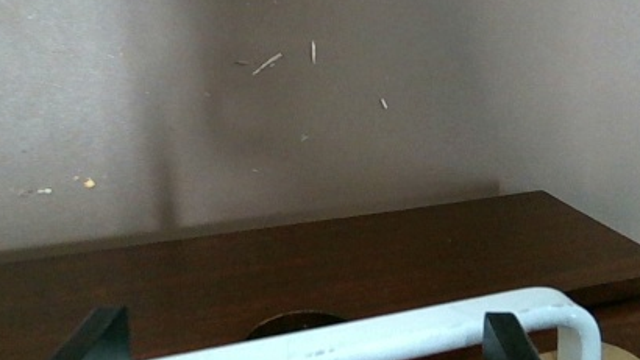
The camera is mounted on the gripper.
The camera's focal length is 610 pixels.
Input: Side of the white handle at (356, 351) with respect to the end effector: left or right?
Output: Should be right.
